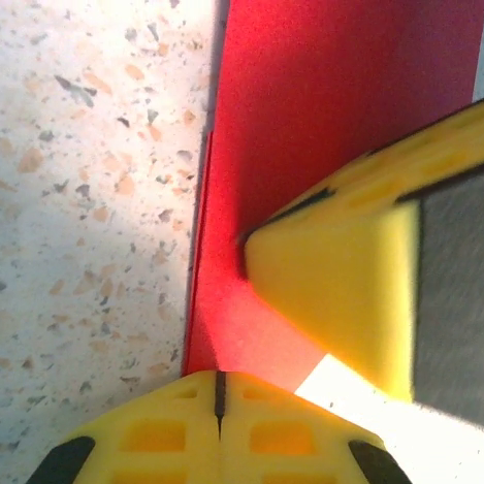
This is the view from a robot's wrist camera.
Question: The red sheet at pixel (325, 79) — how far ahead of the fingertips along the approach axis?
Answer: ~3.4 cm

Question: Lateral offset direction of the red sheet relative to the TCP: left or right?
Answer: right

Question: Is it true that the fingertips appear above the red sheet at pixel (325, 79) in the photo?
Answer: no

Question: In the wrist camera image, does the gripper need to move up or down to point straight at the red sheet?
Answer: up

